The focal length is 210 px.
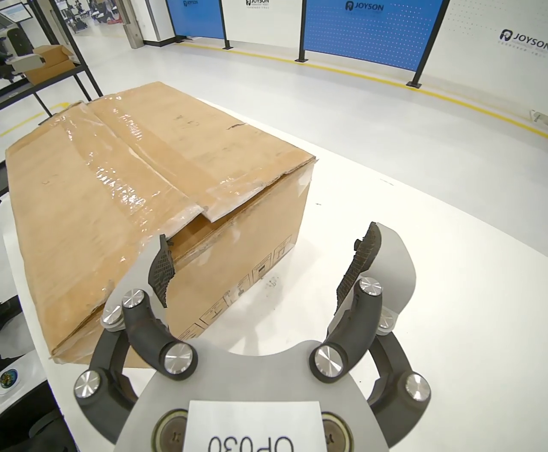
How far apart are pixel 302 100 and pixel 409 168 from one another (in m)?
1.230

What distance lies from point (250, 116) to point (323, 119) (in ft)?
2.216

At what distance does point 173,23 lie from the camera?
357.5 centimetres

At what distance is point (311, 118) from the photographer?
1807mm

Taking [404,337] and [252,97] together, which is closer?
[404,337]

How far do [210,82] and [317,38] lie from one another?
4.752 feet

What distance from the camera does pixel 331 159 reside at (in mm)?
427

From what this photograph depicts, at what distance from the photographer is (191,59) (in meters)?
2.977

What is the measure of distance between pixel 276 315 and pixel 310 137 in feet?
5.373

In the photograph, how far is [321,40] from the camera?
2.387m

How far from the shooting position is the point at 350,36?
2171mm

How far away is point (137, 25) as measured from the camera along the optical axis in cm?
347.8

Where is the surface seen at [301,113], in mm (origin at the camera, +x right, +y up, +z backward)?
(342, 991, -1876)

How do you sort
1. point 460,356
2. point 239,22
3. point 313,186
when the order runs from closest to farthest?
1. point 460,356
2. point 313,186
3. point 239,22

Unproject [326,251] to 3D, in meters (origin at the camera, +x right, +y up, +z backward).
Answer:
(0.094, -0.049, -0.310)

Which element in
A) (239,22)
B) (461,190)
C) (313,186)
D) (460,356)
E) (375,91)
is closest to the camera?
(460,356)

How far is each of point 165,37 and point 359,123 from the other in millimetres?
4213

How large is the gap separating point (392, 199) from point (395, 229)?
0.066 m

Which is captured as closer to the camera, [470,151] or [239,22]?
[470,151]

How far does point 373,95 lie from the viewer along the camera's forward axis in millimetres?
2011

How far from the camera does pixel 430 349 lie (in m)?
0.223

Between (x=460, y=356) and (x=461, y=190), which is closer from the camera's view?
(x=460, y=356)

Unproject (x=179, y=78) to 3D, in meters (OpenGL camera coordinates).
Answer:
(-1.080, 1.796, -2.539)
